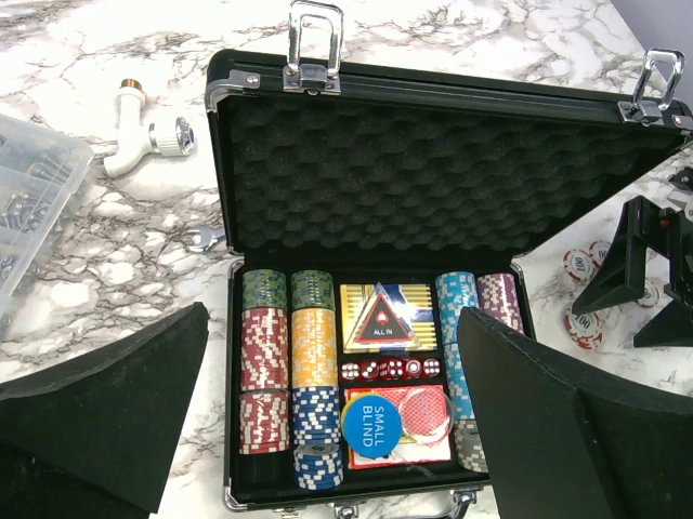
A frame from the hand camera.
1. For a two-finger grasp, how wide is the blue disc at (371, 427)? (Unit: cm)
4.9
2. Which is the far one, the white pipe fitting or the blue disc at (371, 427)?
white pipe fitting
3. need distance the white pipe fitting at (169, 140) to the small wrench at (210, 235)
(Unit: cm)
10.2
